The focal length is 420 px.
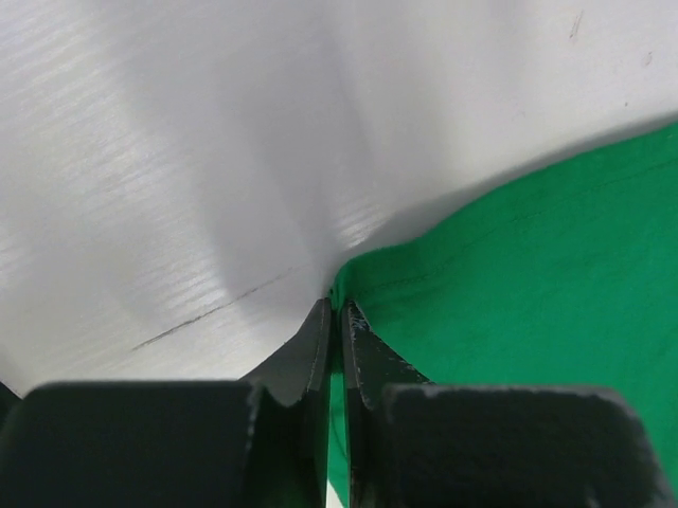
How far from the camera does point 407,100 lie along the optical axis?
122 mm

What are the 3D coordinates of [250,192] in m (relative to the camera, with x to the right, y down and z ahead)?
(-0.027, -0.022, 0.125)

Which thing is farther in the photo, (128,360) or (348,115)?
(128,360)

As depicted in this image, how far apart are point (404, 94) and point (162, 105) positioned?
0.067 m

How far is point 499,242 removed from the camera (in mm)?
150

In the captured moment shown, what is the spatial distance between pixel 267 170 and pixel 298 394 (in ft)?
0.245

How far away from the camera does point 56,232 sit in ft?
0.392

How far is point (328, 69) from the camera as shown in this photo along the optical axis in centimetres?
11.4

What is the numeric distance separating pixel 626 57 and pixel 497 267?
0.078 meters

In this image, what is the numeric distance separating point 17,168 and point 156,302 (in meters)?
0.053

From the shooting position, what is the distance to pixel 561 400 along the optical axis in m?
0.033

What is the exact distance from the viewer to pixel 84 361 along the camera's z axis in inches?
5.49

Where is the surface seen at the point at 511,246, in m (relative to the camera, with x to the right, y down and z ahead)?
(0.062, -0.006, 0.151)

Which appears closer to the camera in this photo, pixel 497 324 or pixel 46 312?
pixel 46 312

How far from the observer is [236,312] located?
0.142m

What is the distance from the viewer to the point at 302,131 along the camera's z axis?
0.120 metres

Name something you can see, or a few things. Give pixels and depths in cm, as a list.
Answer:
- green cloth (530, 275): 15.9 cm

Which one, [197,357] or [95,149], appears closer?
[95,149]
